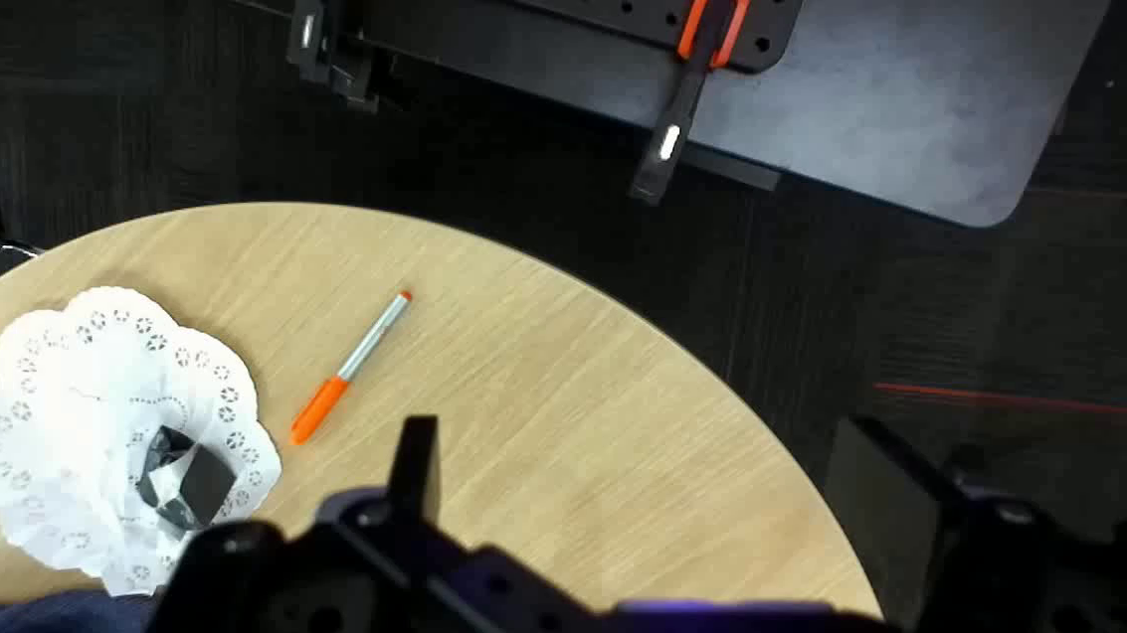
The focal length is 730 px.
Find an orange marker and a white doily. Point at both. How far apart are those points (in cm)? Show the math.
Orange marker: at (349, 368), depth ≈ 50.3 cm
White doily: at (53, 397), depth ≈ 52.4 cm
Difference in the image plane ≈ 21.8 cm
Depth difference = 52.4 − 50.3 = 2.1 cm
Distance = √(difference in the image plane² + depth difference²) = √(21.8² + 2.1²) = 21.9 cm
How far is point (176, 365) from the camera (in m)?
0.520
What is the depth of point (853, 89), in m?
0.480
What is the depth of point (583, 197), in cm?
126.9
